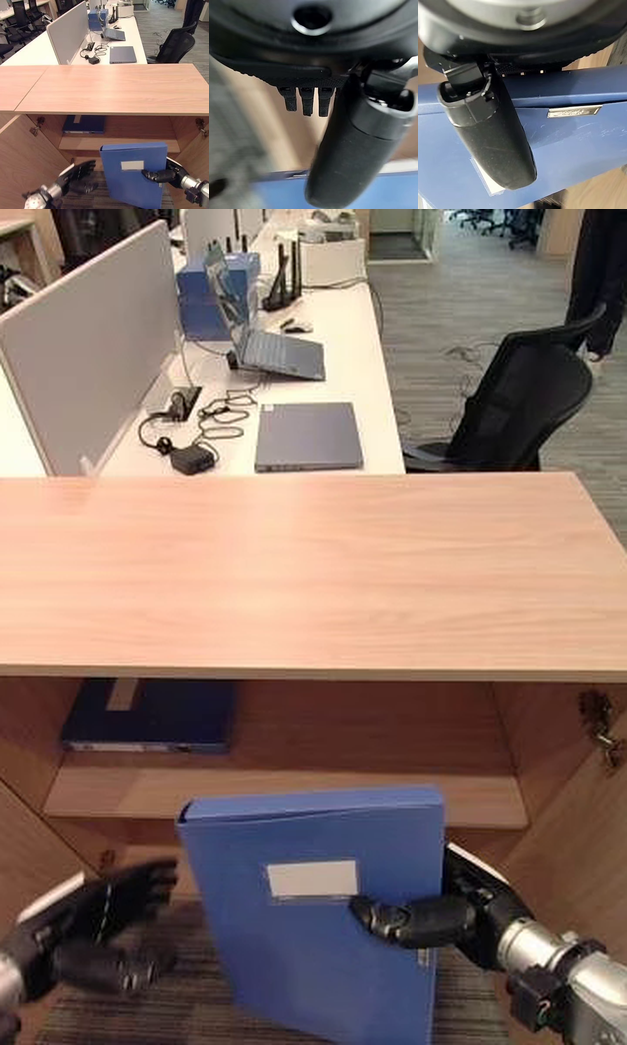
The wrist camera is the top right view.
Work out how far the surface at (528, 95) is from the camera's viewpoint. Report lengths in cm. approximately 9.5cm
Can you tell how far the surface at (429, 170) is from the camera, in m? approximately 0.120m
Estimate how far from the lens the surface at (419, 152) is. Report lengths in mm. approximately 105mm
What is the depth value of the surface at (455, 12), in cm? approximately 4.1cm
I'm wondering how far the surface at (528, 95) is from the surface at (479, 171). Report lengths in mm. approximately 100mm
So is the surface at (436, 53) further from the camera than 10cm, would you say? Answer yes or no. no
